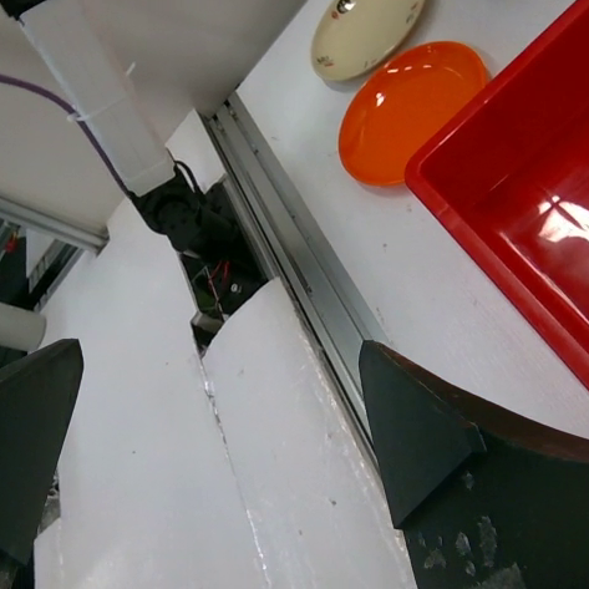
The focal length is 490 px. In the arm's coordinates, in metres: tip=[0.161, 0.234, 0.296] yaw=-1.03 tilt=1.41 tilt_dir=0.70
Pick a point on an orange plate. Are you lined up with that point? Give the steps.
Orange plate: pixel (414, 96)
Where the gripper would land, going straight down: (527, 451)
Error right in the picture ≈ -0.017 m
Error up in the picture ≈ 0.332 m
Picture right, in the arm's axes = (cos(yaw), sin(yaw)) = (cos(-1.03), sin(-1.03)) = (0.515, -0.857)
Picture up, in the arm's axes = (-sin(yaw), cos(yaw)) = (0.857, 0.515)
Move = error right * picture right + error up * picture up = -0.017 * (0.515, -0.857) + 0.332 * (0.857, 0.515) = (0.276, 0.186) m
New position = tip + move = (0.161, 0.234) + (0.276, 0.186) = (0.437, 0.420) m
Length of the move = sqrt(0.276^2 + 0.186^2) = 0.333 m
Lined up (within 0.02 m)? 0.333 >= 0.02, so no
